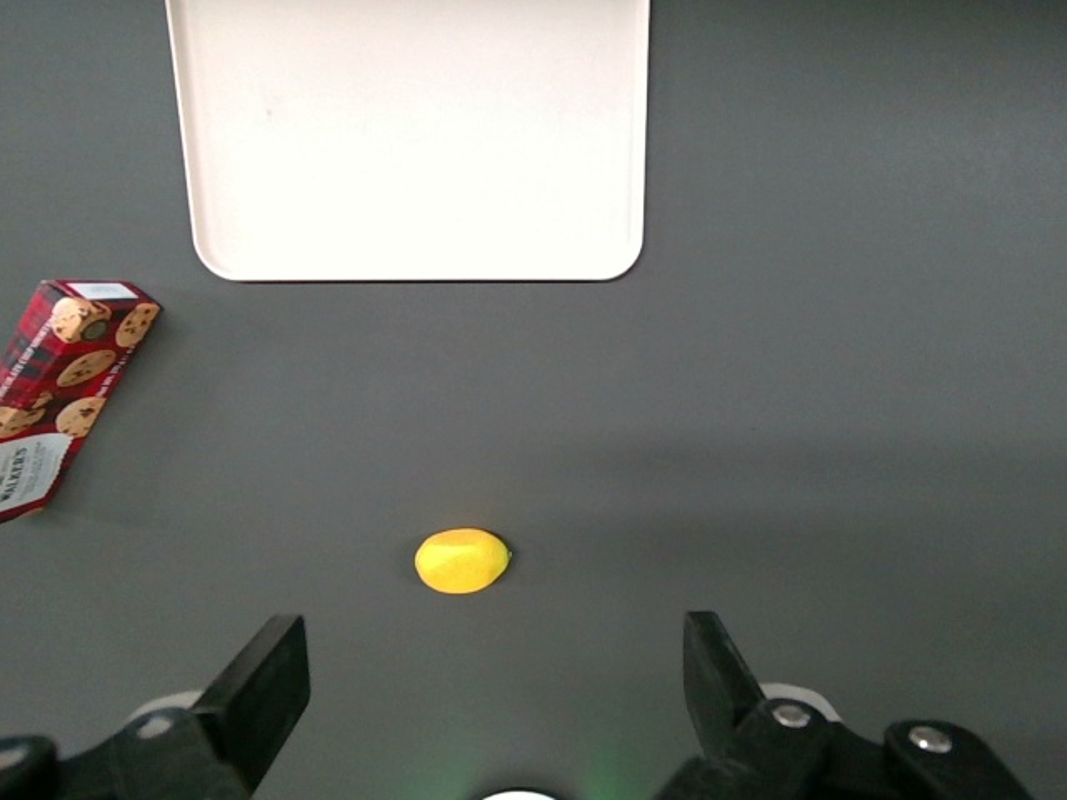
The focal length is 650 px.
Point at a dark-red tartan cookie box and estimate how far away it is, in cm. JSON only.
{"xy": [79, 334], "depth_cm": 50.1}
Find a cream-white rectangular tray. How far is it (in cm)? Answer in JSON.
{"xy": [372, 140], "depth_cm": 53.3}
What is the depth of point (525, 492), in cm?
59.6
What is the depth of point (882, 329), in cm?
55.3
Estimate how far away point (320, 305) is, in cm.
56.5
